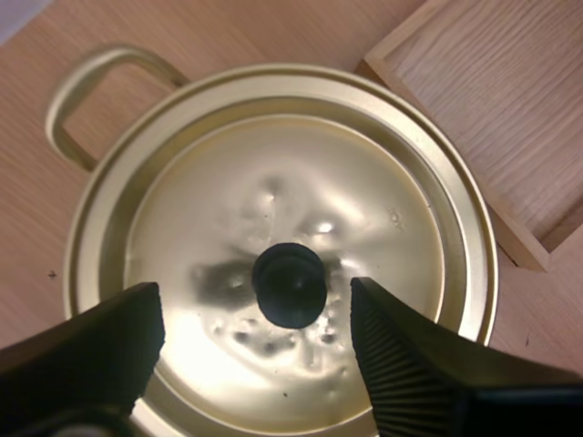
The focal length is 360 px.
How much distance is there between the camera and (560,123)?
0.215m

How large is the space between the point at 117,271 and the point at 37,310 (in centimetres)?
11.0

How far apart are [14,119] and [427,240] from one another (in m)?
0.234

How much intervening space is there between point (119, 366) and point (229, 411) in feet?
0.207

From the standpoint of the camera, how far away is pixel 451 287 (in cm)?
14.7

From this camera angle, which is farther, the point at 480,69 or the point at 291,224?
the point at 480,69

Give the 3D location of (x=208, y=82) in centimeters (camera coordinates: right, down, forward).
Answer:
(-3.4, -5.1, 13.4)

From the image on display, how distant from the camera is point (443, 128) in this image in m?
0.211

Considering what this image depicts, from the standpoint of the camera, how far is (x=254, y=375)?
5.47 inches

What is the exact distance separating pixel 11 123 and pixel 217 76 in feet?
0.495

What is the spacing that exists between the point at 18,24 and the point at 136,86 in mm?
72

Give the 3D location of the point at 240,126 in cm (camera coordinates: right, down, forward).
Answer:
(-2.3, -3.6, 14.0)

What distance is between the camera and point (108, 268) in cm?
13.7

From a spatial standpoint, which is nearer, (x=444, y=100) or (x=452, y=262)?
(x=452, y=262)

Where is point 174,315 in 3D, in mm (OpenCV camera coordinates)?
(-49, 39, 139)

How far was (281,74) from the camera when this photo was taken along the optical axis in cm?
13.6

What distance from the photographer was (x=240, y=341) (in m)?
0.137

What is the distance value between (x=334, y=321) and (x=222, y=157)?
7.9 cm

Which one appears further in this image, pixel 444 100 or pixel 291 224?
pixel 444 100

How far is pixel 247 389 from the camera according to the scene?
0.140 meters

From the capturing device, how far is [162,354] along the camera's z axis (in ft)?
0.461
